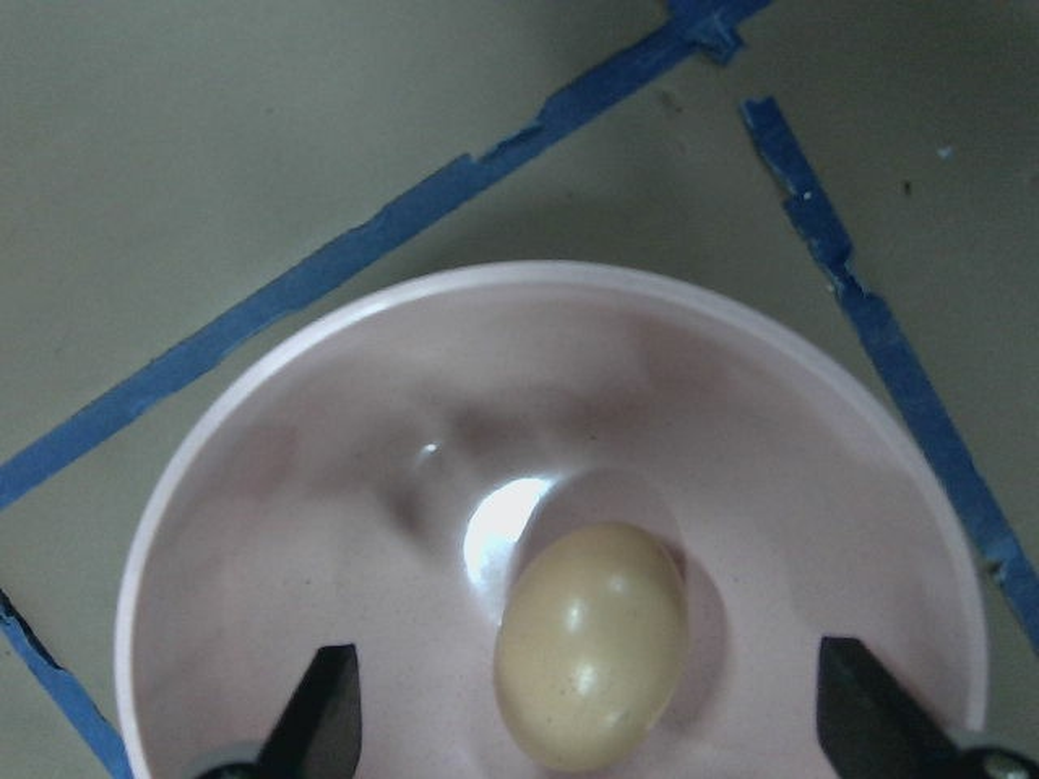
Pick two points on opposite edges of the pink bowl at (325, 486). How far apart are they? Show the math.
True size ~ 15.5 cm
Edge pixels: (142, 520), (957, 520)
Size in pixels = 957 - 142 = 815 px
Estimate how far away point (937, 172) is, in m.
0.176
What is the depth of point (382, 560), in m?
0.187
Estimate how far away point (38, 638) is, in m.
0.204
